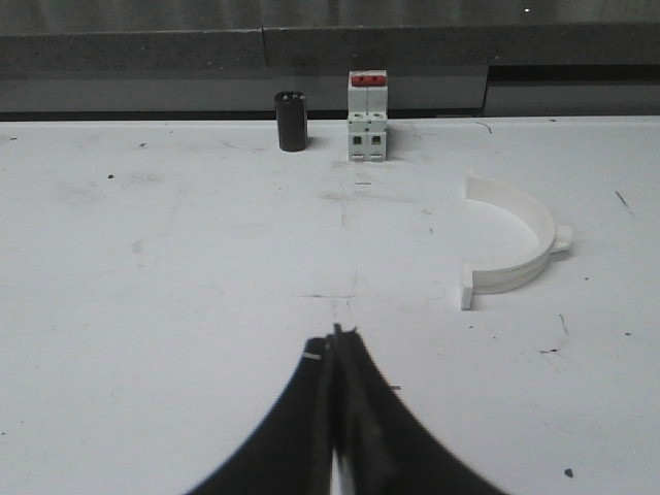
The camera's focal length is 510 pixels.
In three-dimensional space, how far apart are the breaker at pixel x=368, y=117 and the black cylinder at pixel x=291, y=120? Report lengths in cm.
About 7.5 centimetres.

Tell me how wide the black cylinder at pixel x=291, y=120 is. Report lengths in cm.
About 2.8 centimetres.

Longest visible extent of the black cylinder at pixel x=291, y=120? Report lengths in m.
About 0.057 metres.

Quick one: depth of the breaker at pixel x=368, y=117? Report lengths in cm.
About 45.5 centimetres.

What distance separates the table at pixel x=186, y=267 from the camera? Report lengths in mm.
About 364 millimetres.

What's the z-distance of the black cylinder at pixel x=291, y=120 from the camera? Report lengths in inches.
About 18.9 inches.

